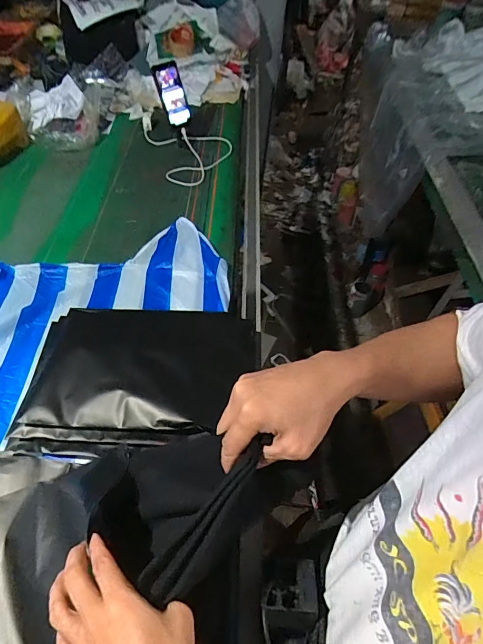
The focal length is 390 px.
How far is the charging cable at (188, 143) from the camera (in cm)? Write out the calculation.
Opposite edges: (142, 131), (233, 150)
Real size ≈ 27.9 cm
Size in the image = √((233 - 142)² + (150 - 131)²) = 93 px
Depth = focal length × real size / size in the image = 390 × 27.9 / 93 = 117.0 cm
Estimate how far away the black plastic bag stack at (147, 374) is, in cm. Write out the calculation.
Opposite edges: (36, 366), (258, 366)
Real size ≈ 36.6 cm
Size in the image = 258 - 36 = 222 px
Depth = focal length × real size / size in the image = 390 × 36.6 / 222 = 64.3 cm
